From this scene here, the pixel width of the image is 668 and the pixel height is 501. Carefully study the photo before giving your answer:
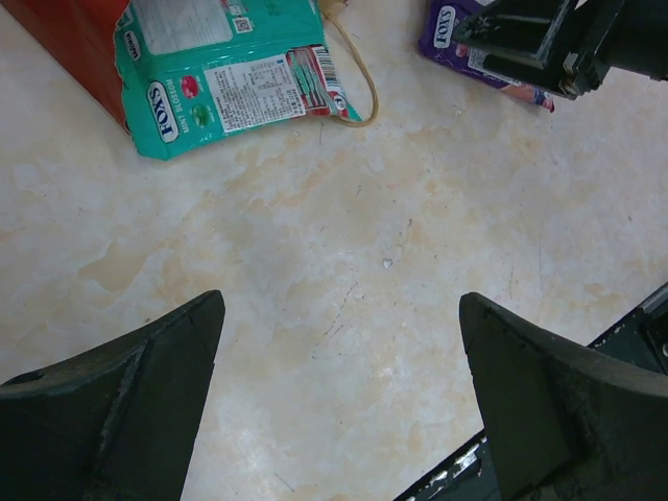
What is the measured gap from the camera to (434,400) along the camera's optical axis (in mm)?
334

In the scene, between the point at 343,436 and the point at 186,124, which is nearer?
the point at 186,124

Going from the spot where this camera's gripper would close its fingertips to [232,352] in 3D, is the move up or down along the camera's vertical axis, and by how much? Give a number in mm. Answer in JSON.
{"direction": "down", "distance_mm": 52}

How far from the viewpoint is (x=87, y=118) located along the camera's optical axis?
27.4 centimetres

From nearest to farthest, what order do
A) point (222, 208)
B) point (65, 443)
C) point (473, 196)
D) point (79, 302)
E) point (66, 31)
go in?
point (65, 443) → point (66, 31) → point (79, 302) → point (222, 208) → point (473, 196)

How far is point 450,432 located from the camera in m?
0.335

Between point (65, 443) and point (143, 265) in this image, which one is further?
point (143, 265)

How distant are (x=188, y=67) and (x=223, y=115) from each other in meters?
0.042

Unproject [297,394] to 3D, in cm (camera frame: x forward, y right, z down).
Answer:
(29.6, -3.0, 10.4)

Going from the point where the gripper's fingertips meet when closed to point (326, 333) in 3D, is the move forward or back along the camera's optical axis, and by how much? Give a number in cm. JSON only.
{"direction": "forward", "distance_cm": 16.2}

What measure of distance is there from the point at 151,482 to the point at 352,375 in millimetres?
228

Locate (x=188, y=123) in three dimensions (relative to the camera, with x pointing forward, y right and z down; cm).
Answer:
(27.2, -10.1, -8.5)

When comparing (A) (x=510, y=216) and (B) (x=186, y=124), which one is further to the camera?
(A) (x=510, y=216)

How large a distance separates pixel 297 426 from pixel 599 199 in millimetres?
395

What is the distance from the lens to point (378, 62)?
1.205ft

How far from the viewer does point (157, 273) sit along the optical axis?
27.5 cm

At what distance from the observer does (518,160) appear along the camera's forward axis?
409mm

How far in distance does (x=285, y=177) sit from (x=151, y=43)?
12.8cm

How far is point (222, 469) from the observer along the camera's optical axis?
0.271 m

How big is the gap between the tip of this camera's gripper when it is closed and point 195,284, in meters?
0.167

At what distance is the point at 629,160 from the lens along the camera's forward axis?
474mm

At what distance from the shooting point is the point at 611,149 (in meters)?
0.464

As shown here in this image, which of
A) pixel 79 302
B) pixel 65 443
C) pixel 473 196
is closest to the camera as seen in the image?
pixel 65 443

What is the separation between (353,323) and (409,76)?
232mm

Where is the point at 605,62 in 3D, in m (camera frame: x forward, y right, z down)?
(0.287, 0.190, -0.135)

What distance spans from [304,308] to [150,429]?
21.4 centimetres

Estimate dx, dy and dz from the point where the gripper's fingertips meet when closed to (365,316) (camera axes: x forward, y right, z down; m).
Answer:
(0.175, 0.020, 0.033)
